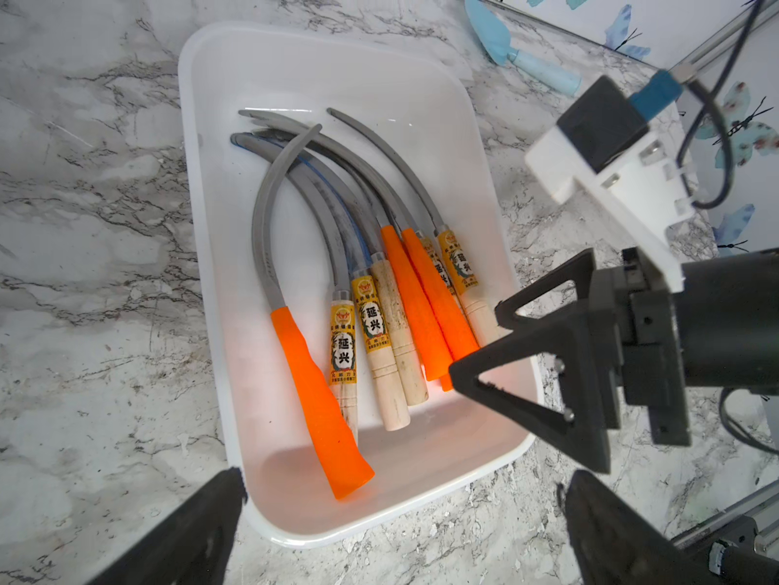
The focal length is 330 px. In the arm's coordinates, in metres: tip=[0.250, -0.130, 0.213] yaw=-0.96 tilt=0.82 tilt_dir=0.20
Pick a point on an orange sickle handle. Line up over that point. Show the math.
Orange sickle handle: at (346, 468)
Going straight down, the gripper lands at: (308, 428)
Error right in the image ~ 0.027 m
Error up in the image ~ -0.025 m
Image right, in the arm's axes = (cos(yaw), sin(yaw)) = (cos(-0.96), sin(-0.96)) = (0.574, -0.819)
Image up, in the arm's axes = (-sin(yaw), cos(yaw)) = (0.819, 0.574)
Move = error right * image right + error up * image up = 0.027 * (0.574, -0.819) + (-0.025) * (0.819, 0.574) = (-0.005, -0.036) m
New position = tip + move = (0.250, -0.130) + (-0.005, -0.036) = (0.245, -0.166) m
Distance to move = sqrt((-0.005)**2 + (-0.036)**2) = 0.036 m
Lined up to begin with (within 0.02 m)? 0.036 >= 0.02, so no
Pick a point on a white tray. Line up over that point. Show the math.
White tray: at (245, 66)
Going straight down, the gripper lands at: (308, 428)
Error right in the image ~ -0.073 m
Error up in the image ~ 0.272 m
Image right, in the arm's axes = (cos(yaw), sin(yaw)) = (cos(-0.96), sin(-0.96)) = (0.574, -0.819)
Image up, in the arm's axes = (-sin(yaw), cos(yaw)) = (0.819, 0.574)
Move = error right * image right + error up * image up = -0.073 * (0.574, -0.819) + 0.272 * (0.819, 0.574) = (0.181, 0.216) m
New position = tip + move = (0.250, -0.130) + (0.181, 0.216) = (0.431, 0.086) m
Distance to move = sqrt(0.181**2 + 0.216**2) = 0.282 m
Lined up to begin with (within 0.02 m)? 0.282 >= 0.02, so no
